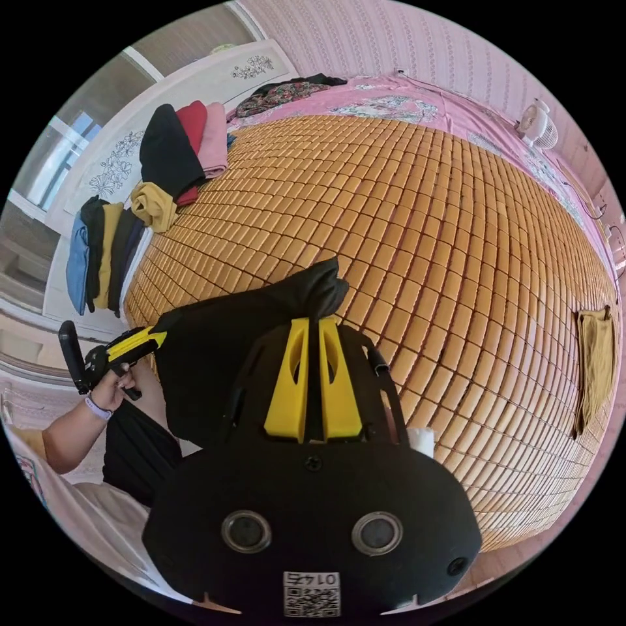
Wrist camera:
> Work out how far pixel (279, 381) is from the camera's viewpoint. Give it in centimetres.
About 7.5 cm.
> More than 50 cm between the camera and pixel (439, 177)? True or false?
False.
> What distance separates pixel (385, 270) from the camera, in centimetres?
About 20.4 cm.
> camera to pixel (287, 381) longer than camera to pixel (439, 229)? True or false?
False.
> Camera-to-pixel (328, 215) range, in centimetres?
About 23.9 cm.
